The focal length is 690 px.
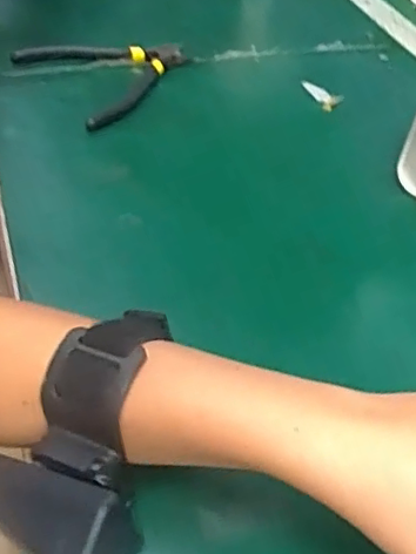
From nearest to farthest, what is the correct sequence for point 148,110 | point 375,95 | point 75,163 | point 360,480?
point 360,480
point 75,163
point 148,110
point 375,95

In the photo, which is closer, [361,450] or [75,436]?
[361,450]

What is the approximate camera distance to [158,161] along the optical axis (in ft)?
1.610

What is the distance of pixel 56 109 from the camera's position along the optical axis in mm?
505

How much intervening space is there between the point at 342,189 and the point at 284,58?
169mm

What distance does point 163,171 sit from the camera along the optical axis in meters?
0.487

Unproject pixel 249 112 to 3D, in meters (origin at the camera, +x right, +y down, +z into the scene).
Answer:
(0.034, -0.134, 0.545)

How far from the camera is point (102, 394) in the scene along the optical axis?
0.881 feet

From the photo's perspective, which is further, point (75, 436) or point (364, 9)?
point (364, 9)

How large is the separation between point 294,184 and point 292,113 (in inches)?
3.07

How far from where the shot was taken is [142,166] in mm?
485

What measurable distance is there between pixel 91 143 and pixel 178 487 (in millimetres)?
264

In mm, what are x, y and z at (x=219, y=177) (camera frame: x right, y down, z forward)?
(8, -73, 500)

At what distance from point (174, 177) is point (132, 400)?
250 mm

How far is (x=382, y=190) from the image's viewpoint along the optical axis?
495 mm

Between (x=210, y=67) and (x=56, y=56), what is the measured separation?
0.433 ft

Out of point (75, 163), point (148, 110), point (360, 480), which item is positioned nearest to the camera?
point (360, 480)

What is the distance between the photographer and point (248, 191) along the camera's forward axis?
50.5cm

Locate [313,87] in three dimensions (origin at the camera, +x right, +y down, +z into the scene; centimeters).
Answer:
(9.0, -16.2, 56.9)

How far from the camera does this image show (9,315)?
0.309 metres

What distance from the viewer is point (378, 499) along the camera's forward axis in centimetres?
22.4

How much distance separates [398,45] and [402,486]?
549 millimetres
